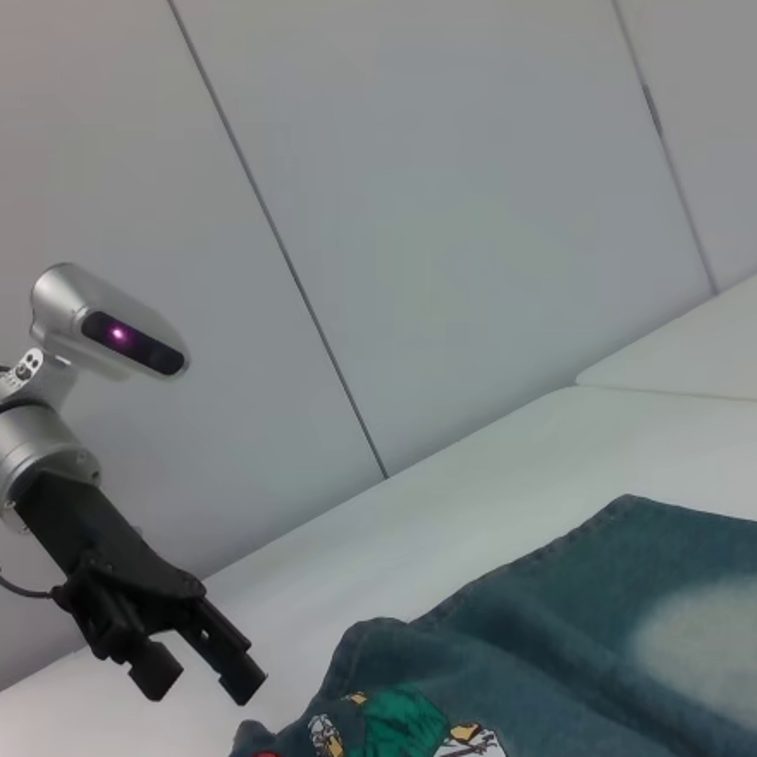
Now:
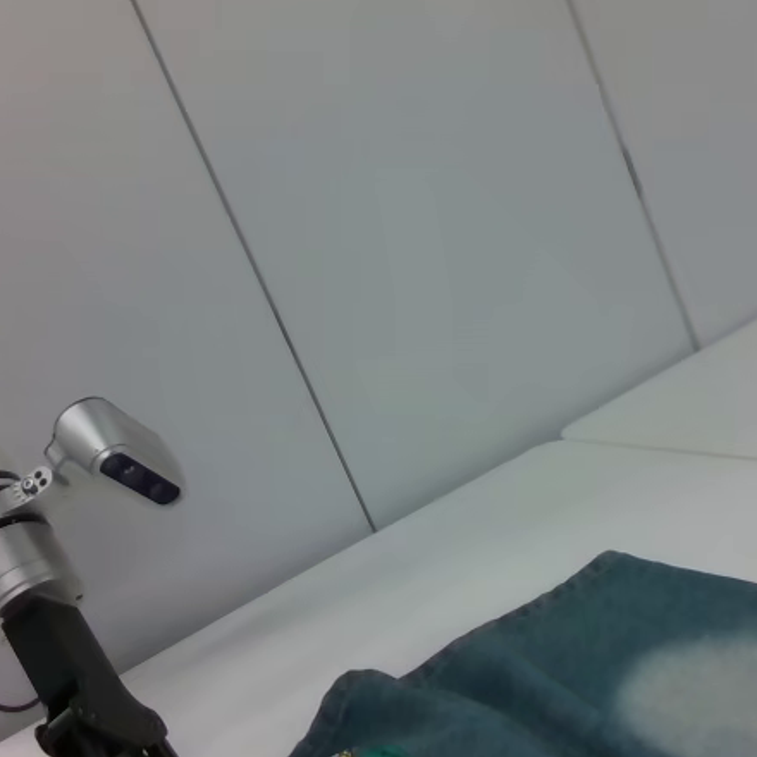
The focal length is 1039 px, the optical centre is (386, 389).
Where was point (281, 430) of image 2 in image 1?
[292, 376]
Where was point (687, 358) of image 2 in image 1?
[705, 303]
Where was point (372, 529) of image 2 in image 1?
[384, 475]
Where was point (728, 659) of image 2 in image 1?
[747, 602]
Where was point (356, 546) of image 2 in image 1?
[368, 492]
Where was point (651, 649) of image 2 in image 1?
[667, 592]
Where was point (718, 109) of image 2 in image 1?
[741, 45]
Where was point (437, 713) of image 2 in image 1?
[450, 655]
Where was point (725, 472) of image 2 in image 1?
[744, 416]
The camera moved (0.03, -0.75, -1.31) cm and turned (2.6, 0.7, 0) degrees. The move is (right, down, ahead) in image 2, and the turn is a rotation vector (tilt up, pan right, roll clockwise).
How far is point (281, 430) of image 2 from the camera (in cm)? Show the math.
In image 1: (292, 376)
Lens distortion: small
With the camera's turn undone = (292, 376) rotated by (-2.6, -0.7, 0) degrees = (279, 423)
Shift in y = 423 − 430 = -7 px, too small to triangulate
Depth by eye ≈ 94.8 cm
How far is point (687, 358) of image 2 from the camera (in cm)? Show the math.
In image 1: (705, 303)
Lens distortion: small
With the camera's turn undone = (705, 303) rotated by (-2.6, -0.7, 0) degrees = (690, 351)
Shift in y = 351 − 358 = -7 px, too small to triangulate
Depth by eye ≈ 108.0 cm
